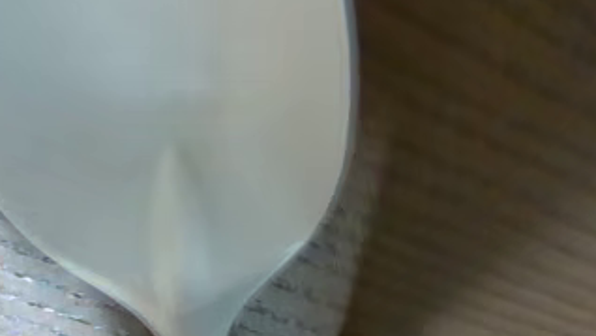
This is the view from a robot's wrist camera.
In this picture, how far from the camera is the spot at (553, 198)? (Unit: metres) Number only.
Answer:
0.079
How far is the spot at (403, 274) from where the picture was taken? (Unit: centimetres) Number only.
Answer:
8.4
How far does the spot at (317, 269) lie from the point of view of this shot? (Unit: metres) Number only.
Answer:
0.082
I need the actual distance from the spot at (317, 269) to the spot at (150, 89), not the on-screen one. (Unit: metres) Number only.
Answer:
0.034
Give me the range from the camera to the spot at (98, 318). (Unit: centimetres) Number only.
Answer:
8.3
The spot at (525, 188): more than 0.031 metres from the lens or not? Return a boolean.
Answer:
True
